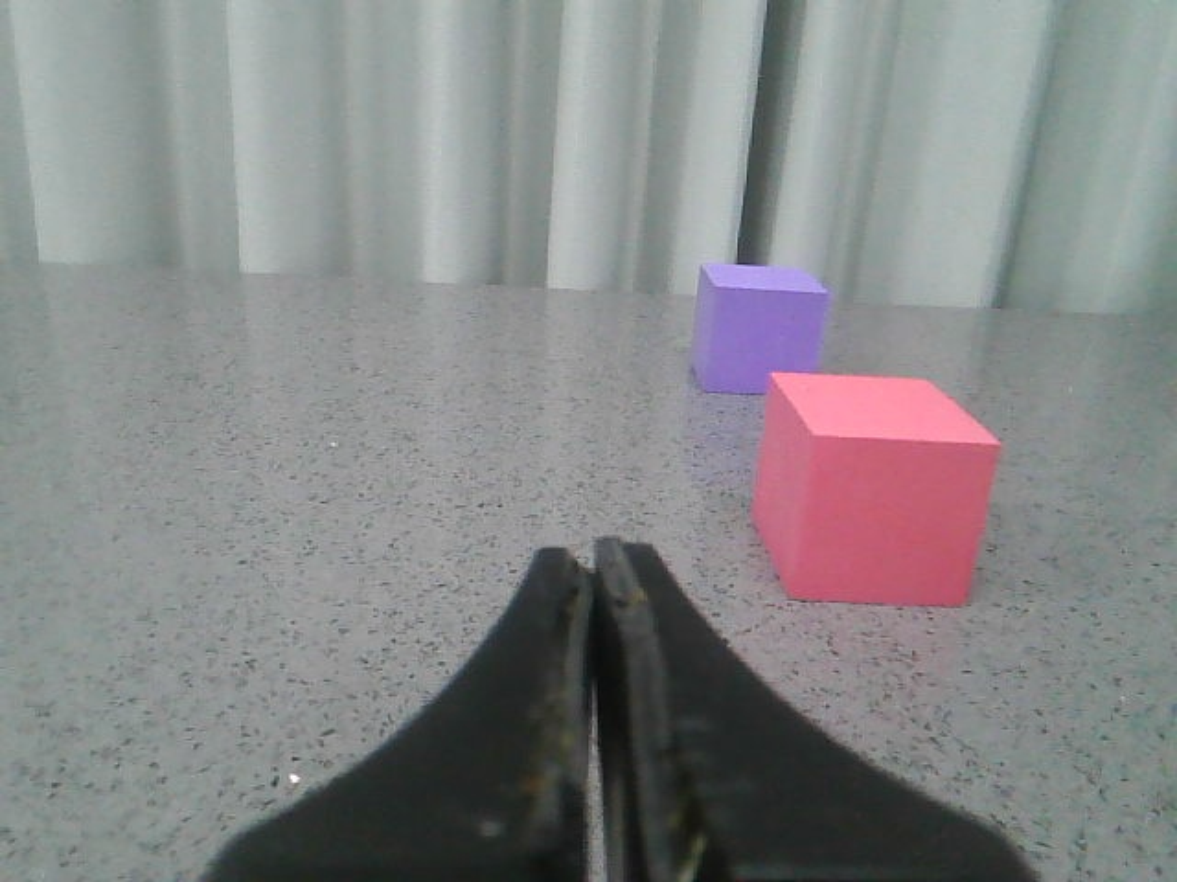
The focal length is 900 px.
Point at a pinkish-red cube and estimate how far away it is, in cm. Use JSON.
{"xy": [876, 467], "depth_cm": 28.6}
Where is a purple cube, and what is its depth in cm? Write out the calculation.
Pixel: (758, 313)
Endpoints: (756, 392), (764, 267)
Size in pixels = sqrt((764 - 756)^2 + (392 - 267)^2) = 125 px
Real size ≈ 7.1 cm
Depth = focal length * real size / size in pixels = 900 * 7.1 / 125 = 51.1 cm
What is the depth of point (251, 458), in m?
0.38
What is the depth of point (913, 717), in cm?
25.1
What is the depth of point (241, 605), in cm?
28.2
